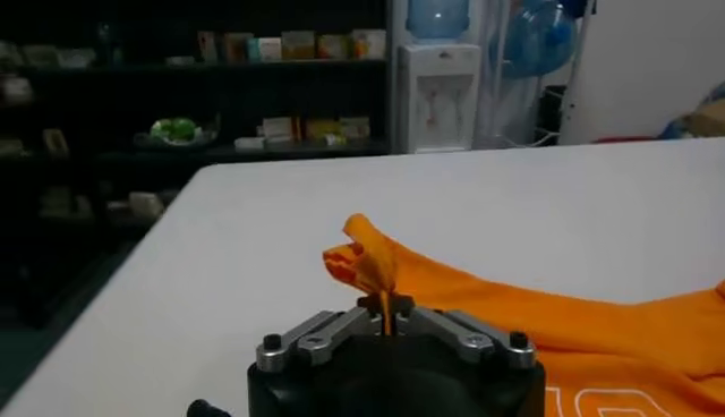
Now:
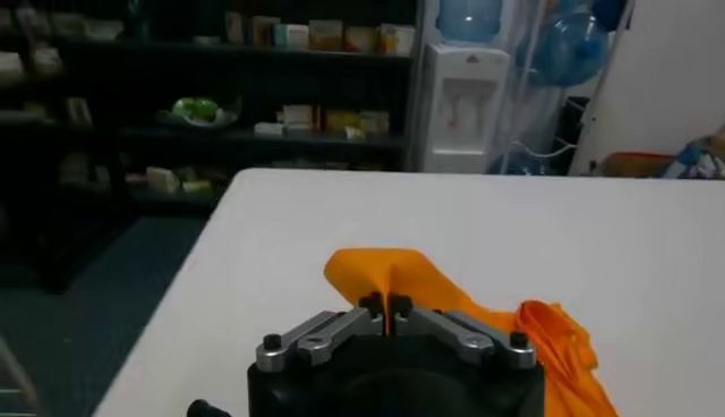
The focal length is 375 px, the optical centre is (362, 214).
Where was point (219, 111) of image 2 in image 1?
[197, 130]
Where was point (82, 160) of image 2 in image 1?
[62, 193]
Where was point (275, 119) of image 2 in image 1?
[256, 133]
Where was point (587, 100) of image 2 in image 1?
[564, 87]
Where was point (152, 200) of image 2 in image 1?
[136, 225]
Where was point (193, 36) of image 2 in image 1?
[166, 58]
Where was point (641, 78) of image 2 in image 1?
[615, 63]
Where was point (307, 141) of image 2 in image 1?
[288, 151]
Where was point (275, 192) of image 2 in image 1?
[240, 184]
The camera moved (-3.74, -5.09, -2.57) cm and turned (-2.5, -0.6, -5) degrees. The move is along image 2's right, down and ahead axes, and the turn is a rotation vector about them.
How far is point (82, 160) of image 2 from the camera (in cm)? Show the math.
Match in image 1: (62, 193)
Lens distortion: small
With the camera's turn undone = (62, 193) rotated by (2.5, 0.6, 5) degrees = (71, 151)
Parallax in x = 71 - 82 = -11 px
Pixels from centre = 71 - 362 = -291 px
Depth = (focal length × move right - pixels from centre × move ahead) / parallax = (375 × (-3.74) - (-291) × (-2.57)) / (-11) = (-1402.5 - 747.87) / (-11) = -2150.37 / (-11) = 195.5 cm
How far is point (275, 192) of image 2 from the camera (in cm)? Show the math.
Match in image 1: (240, 184)
Lens distortion: small
With the camera's turn undone = (240, 184) rotated by (2.5, 0.6, 5) degrees = (248, 157)
Parallax in y = 157 - 192 = -35 px
Pixels from centre = 157 - 214 = -57 px
Depth = (focal length × move down - pixels from centre × move ahead) / parallax = (375 × (-5.09) - (-57) × (-2.57)) / (-35) = (-1908.75 - 146.49) / (-35) = -2055.24 / (-35) = 58.7 cm
